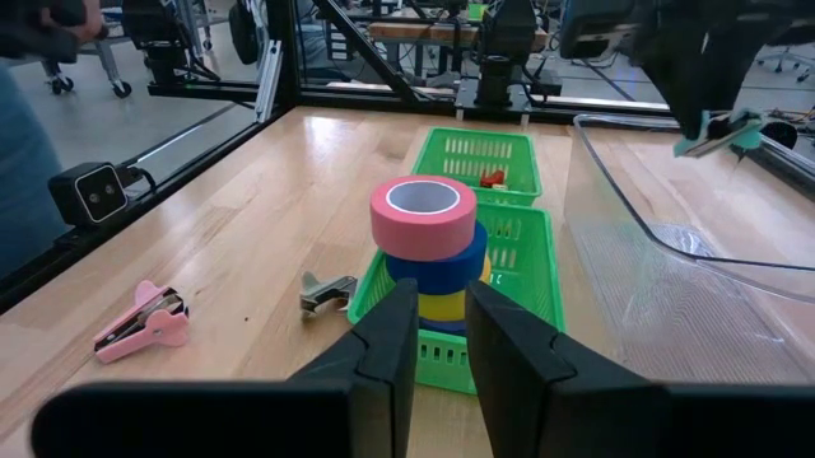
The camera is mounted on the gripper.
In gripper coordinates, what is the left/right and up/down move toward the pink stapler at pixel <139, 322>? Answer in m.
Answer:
0.182 meters left, 0.094 meters down
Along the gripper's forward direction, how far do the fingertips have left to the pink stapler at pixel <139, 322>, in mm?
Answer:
approx. 129 millimeters
